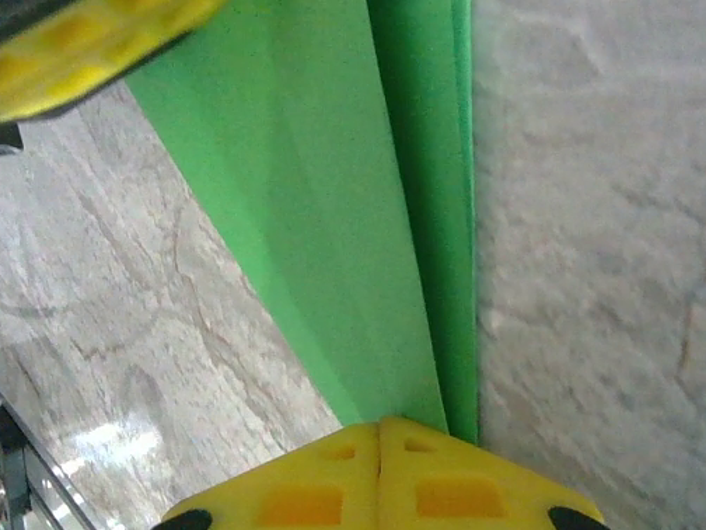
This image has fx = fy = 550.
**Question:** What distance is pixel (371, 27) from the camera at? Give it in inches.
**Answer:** 3.1

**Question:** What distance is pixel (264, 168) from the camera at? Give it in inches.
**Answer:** 4.0

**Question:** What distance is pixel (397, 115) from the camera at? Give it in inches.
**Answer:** 3.1

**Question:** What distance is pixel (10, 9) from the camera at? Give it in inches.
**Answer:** 2.5

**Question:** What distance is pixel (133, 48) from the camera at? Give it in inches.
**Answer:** 3.8

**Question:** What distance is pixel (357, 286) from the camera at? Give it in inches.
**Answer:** 3.5

